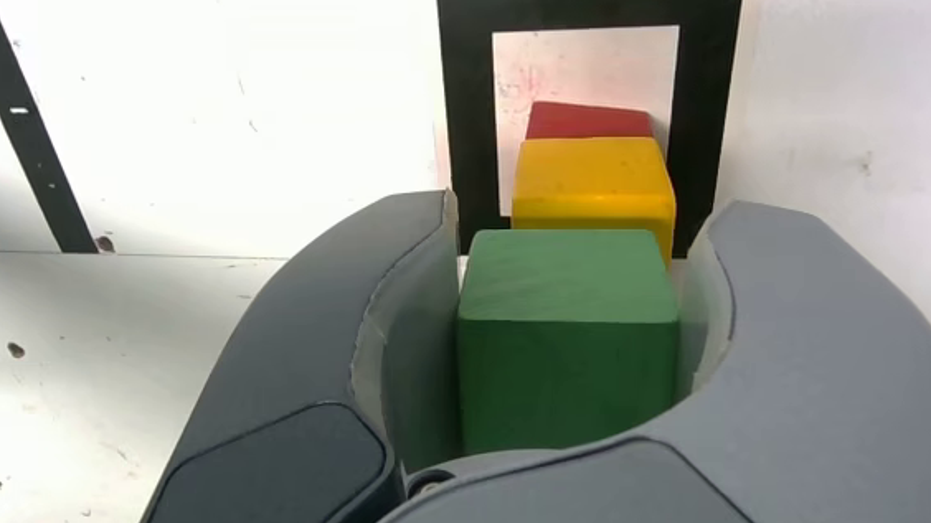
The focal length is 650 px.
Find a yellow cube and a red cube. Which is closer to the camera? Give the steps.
Yellow cube: at (591, 200), depth ≈ 16.1 cm
Red cube: at (588, 121), depth ≈ 21.9 cm
Compare the depths: 16.1 < 21.9
Closer to the camera: yellow cube
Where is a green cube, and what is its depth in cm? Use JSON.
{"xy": [565, 335], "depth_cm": 11.0}
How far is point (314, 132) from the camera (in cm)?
24.8
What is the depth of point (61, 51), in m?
0.25
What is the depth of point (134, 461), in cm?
37.6
